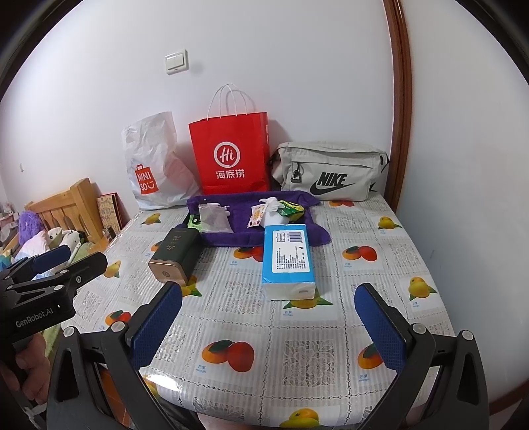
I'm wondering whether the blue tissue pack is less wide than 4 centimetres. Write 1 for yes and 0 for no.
0
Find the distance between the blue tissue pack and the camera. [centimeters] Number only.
34.9
